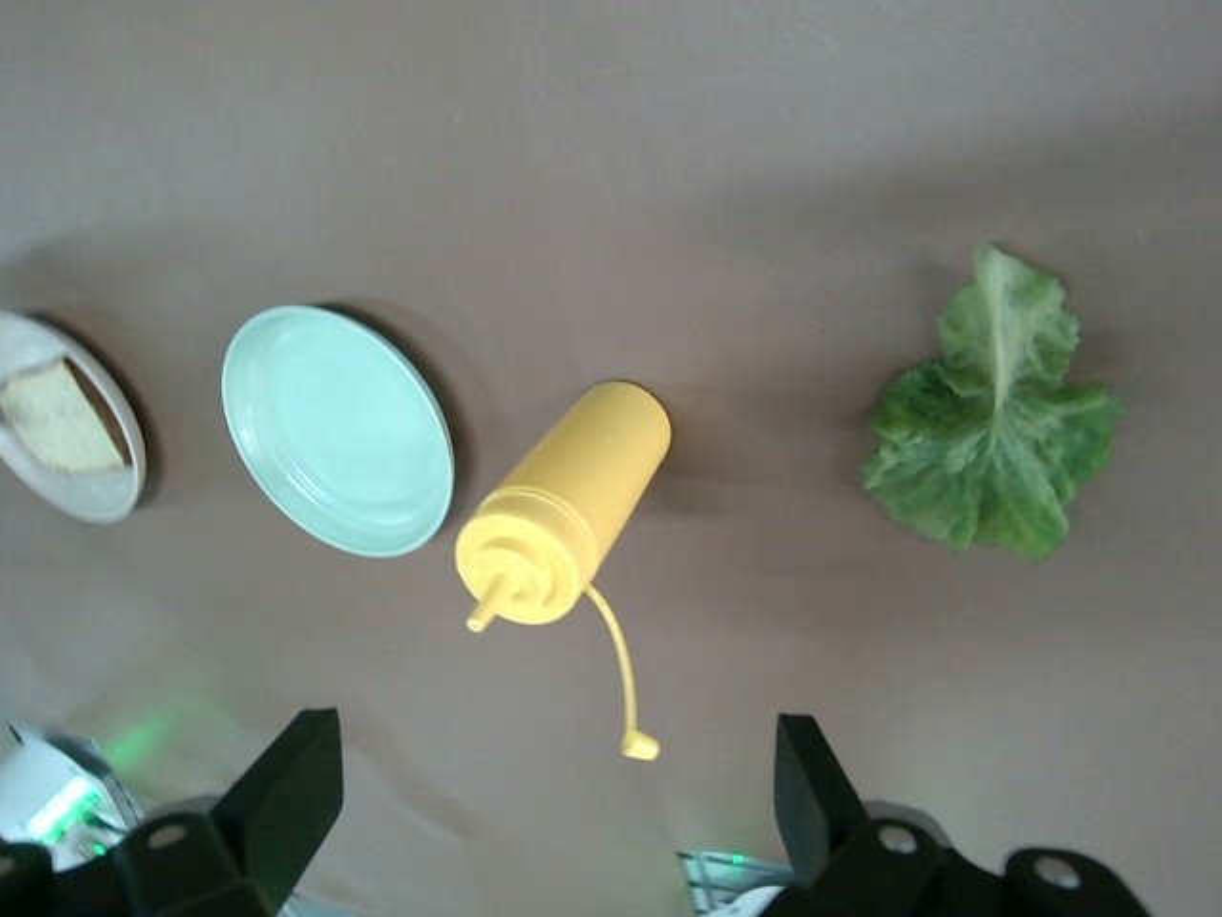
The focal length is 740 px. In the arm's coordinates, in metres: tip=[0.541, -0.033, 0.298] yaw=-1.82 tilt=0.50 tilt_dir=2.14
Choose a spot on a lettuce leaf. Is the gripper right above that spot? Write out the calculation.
Lettuce leaf: at (990, 440)
Spot straight below the gripper: (775, 336)
Offset right in the image ≈ 0.117 m
Offset up in the image ≈ -0.039 m
Image right, in the arm's axes = (cos(yaw), sin(yaw)) = (cos(-1.82), sin(-1.82)) = (-0.247, -0.969)
Image up, in the arm's axes = (-sin(yaw), cos(yaw)) = (0.969, -0.247)
Move = offset right × image right + offset up × image up = 0.117 × (-0.247, -0.969) + (-0.039) × (0.969, -0.247) = (-0.067, -0.104) m
Target = tip + move = (0.541, -0.033) + (-0.067, -0.104) = (0.474, -0.137) m
Length of the move = √((-0.067)² + (-0.104)²) = 0.124 m
Lined up (within 0.02 m)? 0.124 ≥ 0.02, so no
